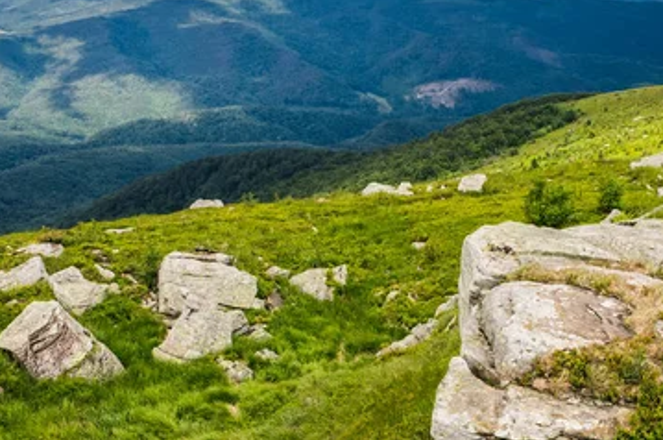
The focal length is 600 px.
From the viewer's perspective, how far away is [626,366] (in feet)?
32.8

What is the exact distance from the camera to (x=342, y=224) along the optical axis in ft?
143

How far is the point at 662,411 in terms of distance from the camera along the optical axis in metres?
9.18

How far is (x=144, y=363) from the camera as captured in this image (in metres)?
23.4

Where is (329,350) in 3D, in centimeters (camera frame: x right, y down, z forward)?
(-3, 553, 2533)

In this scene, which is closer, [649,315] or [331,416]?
[649,315]

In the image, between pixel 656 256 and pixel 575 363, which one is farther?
pixel 656 256

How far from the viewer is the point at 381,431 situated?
14.2m

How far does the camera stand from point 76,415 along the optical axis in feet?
66.8

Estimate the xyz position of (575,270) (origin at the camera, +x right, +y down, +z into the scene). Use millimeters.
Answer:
(5593, 1168, 13205)

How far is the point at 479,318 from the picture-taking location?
1301cm

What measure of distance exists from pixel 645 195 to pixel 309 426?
3774 centimetres

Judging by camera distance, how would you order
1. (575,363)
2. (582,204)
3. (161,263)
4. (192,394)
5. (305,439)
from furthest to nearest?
1. (582,204)
2. (161,263)
3. (192,394)
4. (305,439)
5. (575,363)

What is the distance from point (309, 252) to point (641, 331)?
25.2m

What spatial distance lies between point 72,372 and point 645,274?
18959 mm

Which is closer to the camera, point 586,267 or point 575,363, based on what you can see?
point 575,363

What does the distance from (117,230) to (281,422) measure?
28.1 m

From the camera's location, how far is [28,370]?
21822 mm

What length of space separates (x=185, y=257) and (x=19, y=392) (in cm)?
1061

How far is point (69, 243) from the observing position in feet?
117

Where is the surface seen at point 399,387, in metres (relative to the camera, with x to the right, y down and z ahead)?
(2.00, 4.85, 17.09)

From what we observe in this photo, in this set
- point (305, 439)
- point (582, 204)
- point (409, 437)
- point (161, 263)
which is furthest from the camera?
point (582, 204)

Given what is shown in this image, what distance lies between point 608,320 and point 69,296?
883 inches
